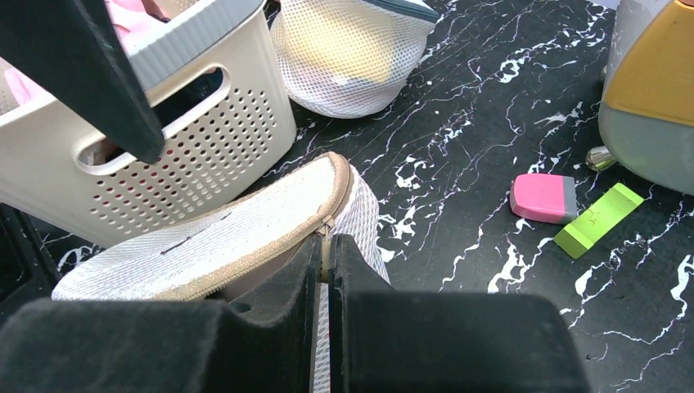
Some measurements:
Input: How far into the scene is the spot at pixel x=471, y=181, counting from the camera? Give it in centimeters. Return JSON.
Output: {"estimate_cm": 36.1}
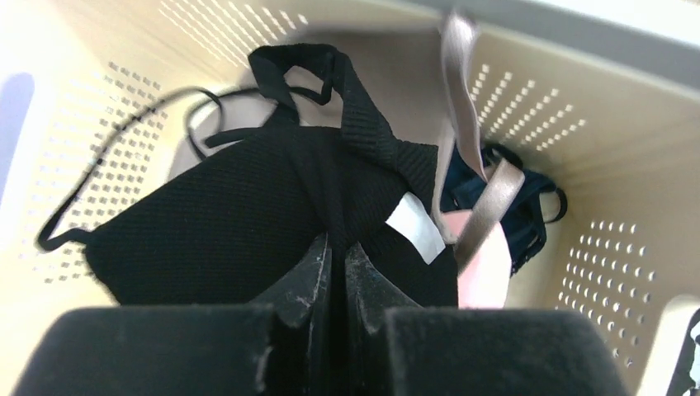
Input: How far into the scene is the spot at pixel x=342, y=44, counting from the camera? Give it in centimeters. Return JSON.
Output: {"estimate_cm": 17.3}
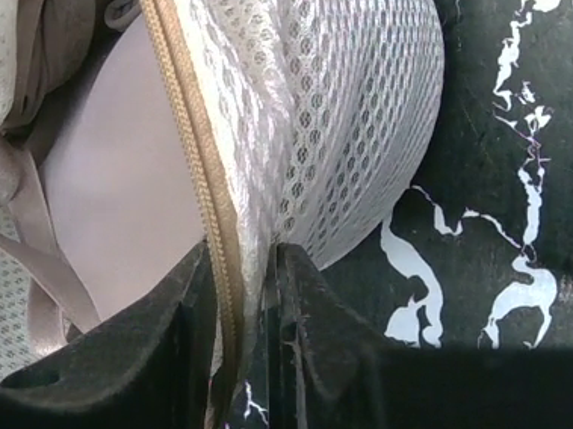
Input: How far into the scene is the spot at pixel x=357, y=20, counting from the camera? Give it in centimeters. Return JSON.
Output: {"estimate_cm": 16.6}
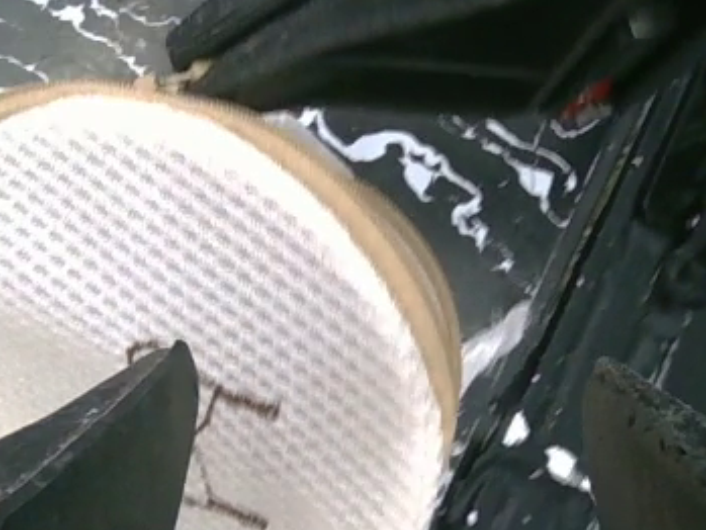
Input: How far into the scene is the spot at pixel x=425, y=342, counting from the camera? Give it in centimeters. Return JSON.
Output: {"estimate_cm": 18.7}
